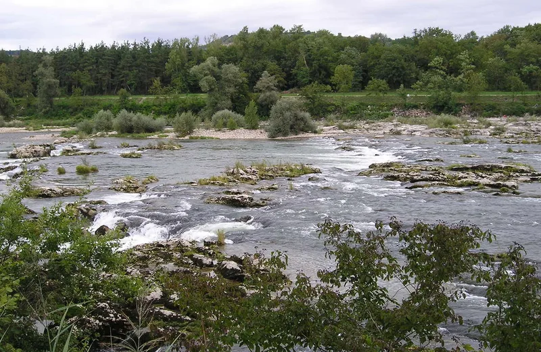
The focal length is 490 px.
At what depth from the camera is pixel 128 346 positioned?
21.6 feet

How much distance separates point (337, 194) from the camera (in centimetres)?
2105

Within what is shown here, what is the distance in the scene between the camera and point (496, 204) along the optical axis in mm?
18531

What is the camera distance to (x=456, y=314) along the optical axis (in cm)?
934

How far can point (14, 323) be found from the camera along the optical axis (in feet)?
19.6

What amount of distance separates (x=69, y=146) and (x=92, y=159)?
9.76 m

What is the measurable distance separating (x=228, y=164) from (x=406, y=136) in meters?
24.8

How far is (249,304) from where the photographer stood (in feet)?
18.0

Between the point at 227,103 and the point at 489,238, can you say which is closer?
the point at 489,238

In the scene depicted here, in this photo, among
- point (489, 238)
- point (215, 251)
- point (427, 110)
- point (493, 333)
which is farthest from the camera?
point (427, 110)

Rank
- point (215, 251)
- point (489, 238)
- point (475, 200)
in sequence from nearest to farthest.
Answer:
point (489, 238) → point (215, 251) → point (475, 200)

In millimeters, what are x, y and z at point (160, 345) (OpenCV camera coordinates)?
(-1728, 2663, 7723)

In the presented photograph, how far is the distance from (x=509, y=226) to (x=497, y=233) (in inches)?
40.1

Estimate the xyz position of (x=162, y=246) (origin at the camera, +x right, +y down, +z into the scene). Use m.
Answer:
(-3.01, 1.97, 13.70)

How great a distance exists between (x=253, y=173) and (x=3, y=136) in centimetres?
4705

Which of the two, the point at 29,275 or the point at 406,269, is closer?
the point at 406,269

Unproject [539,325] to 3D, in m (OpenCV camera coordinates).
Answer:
(2.59, 1.43, 4.72)

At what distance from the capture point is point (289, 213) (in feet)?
58.5

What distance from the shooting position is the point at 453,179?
76.5 feet

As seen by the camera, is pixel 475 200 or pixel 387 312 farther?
pixel 475 200

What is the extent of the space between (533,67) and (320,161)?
61.5 meters

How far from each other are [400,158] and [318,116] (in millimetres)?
40416

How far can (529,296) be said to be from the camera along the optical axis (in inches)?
188
